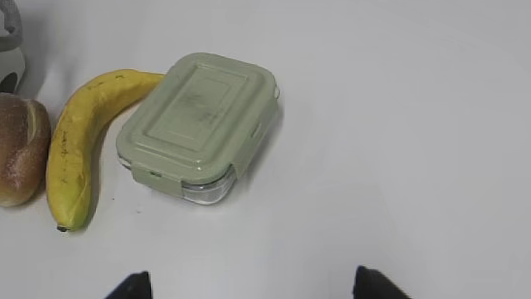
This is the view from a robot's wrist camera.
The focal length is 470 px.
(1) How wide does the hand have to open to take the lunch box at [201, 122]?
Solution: 10.6 cm
